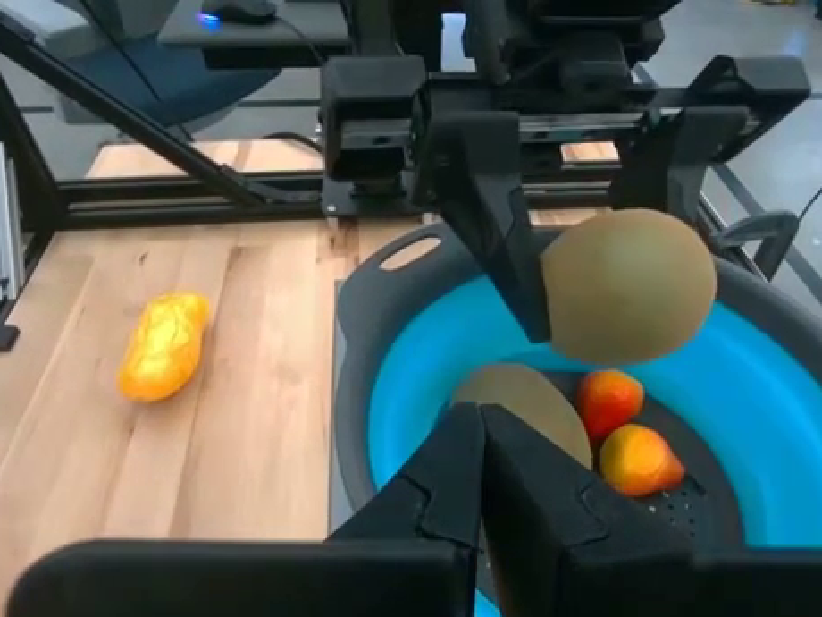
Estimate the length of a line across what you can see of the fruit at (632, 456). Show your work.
Actual size: about 3.1 cm
Edges: (616, 432), (656, 491)
Size in pixels = sqrt((656 - 616)^2 + (491 - 432)^2) = 71 px
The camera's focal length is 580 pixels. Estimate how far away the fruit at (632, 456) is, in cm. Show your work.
Depth = focal length * actual size / size in pixels = 580 * 3.1 / 71 = 25.3 cm
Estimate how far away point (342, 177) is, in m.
0.229
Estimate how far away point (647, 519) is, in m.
0.064
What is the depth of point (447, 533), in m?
0.060
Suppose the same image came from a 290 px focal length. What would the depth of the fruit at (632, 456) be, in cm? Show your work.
Depth = focal length * actual size / size in pixels = 290 * 3.1 / 71 = 12.7 cm
